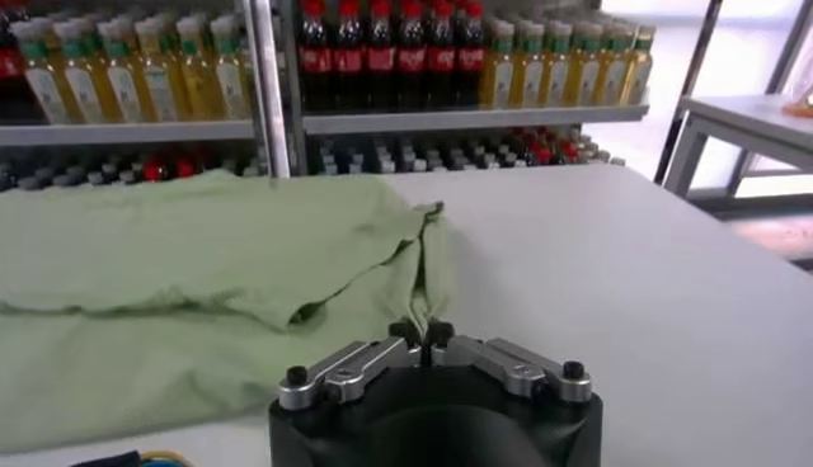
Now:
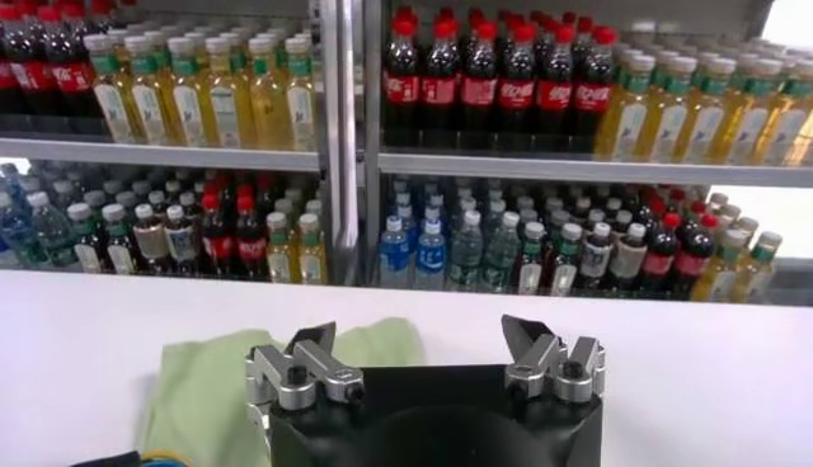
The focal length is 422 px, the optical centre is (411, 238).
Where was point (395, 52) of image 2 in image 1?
[308, 29]
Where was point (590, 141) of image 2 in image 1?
[474, 95]
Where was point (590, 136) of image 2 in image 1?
[473, 91]
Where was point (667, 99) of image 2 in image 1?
[527, 58]
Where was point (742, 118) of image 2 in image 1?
[582, 70]
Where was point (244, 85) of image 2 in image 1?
[175, 64]
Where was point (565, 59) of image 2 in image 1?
[446, 28]
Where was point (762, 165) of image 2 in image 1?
[602, 106]
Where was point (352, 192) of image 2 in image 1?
[282, 154]
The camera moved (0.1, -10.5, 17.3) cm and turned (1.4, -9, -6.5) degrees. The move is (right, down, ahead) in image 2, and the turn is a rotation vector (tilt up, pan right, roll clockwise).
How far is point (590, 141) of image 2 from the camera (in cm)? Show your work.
Match in image 1: (474, 95)
Lens distortion: small
With the camera's turn undone = (474, 95) rotated by (-1.4, 9, 6.5) degrees = (559, 113)
Disparity in x = 559 - 590 = -31 px
Pixels from centre = 559 - 411 = 148 px
Depth = (focal length · move right - pixels from centre · move ahead) / disparity = (422 · 0.1 - 148 · 17.3) / (-31) = (42.2 - 2560.4) / (-31) = -2518.2 / (-31) = 81.2 cm
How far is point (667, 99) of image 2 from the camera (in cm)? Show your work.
Match in image 1: (527, 58)
Lens distortion: small
With the camera's turn undone = (527, 58) rotated by (-1.4, 9, 6.5) degrees = (621, 78)
Disparity in x = 621 - 667 = -46 px
Pixels from centre = 621 - 411 = 210 px
Depth = (focal length · move right - pixels from centre · move ahead) / disparity = (422 · 0.1 - 210 · 17.3) / (-46) = (42.2 - 3633) / (-46) = -3590.8 / (-46) = 78.1 cm
